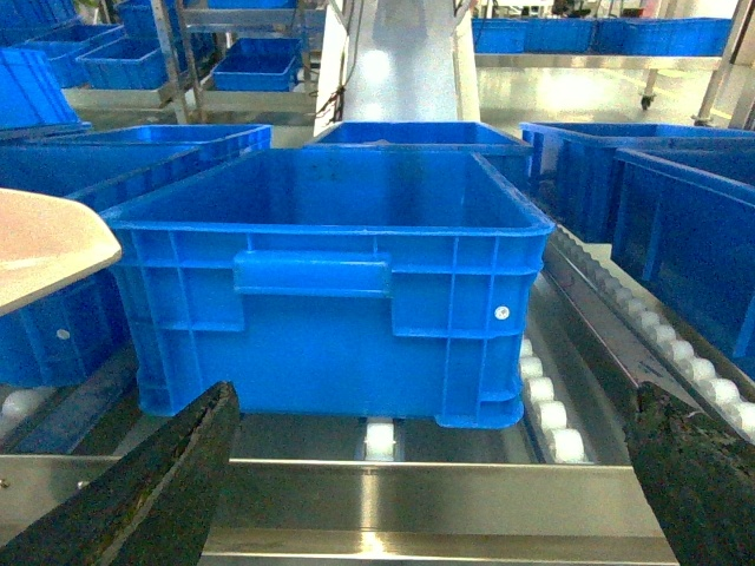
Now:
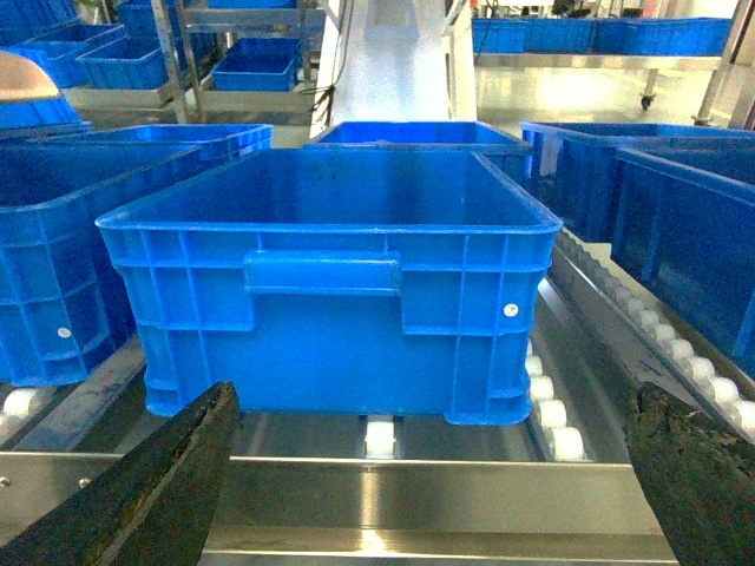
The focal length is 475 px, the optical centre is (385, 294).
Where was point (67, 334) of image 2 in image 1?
[66, 335]
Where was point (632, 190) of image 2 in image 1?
[632, 190]
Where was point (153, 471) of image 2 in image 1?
on the gripper
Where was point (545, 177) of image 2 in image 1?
[545, 178]
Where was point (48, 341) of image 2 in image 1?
[47, 342]
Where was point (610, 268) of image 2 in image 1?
[610, 269]
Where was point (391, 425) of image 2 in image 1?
[390, 427]
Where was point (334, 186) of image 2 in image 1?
[334, 187]
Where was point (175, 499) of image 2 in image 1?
on the gripper
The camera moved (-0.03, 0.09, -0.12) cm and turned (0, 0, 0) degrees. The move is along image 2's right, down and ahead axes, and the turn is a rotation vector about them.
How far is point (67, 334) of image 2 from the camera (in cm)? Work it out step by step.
Same point in image 1: (66, 335)
Lens distortion: small
Without the rotation = (66, 335) rotated by (0, 0, 0) degrees = (66, 335)
Shift in x = 66 − 67 = -1 px, too small to triangulate
Depth by eye ≈ 41.4 cm
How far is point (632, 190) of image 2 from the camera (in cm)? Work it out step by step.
Same point in image 1: (632, 190)
Lens distortion: small
Without the rotation = (632, 190) rotated by (0, 0, 0) degrees = (632, 190)
Shift in x = 632 − 632 = 0 px, too small to triangulate
Depth by eye ≈ 66.9 cm
